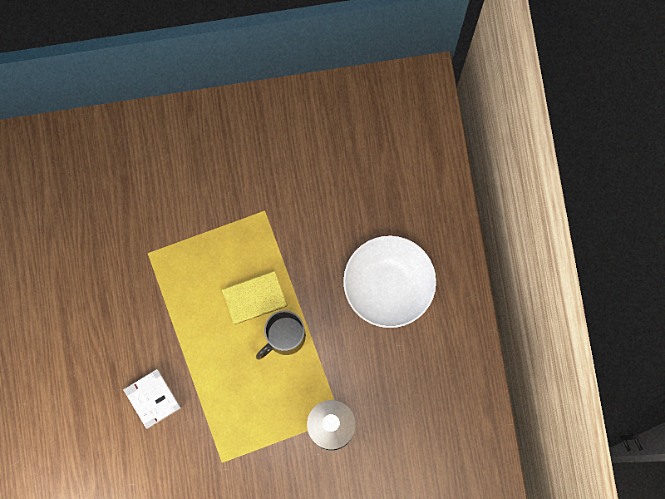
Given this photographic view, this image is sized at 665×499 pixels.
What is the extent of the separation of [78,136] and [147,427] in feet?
1.98

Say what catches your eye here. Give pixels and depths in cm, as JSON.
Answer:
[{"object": "bowl", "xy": [389, 281], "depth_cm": 304.2}, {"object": "box", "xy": [152, 398], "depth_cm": 298.8}]

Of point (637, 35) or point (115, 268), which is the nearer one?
point (115, 268)

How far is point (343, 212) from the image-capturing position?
3.07 metres

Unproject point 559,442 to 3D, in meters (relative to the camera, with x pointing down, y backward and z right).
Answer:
(0.351, -2.790, 0.413)

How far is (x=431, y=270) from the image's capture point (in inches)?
118.34

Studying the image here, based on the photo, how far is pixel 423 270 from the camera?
3.03 meters

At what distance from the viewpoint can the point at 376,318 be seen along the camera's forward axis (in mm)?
3009

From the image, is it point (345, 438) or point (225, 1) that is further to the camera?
point (225, 1)

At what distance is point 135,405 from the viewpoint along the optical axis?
298.6 cm

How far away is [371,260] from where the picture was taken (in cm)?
304.2

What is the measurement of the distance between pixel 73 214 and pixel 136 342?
289 mm

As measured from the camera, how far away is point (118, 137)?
309.0 cm

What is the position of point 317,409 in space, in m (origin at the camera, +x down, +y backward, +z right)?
(0.289, -2.763, -0.026)

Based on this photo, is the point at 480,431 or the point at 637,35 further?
the point at 637,35

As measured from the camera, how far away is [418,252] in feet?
9.90

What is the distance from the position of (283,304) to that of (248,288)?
78mm

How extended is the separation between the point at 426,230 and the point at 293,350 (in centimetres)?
36.9
